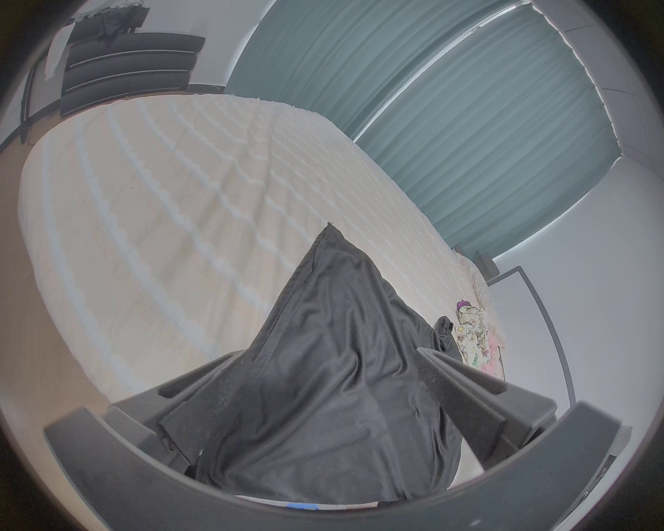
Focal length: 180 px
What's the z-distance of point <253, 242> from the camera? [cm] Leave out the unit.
23.7
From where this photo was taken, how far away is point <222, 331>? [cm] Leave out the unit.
16.1
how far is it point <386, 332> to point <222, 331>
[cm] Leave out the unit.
25.9
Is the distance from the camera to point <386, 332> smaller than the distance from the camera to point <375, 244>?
yes
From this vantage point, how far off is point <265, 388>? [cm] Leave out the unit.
15.4
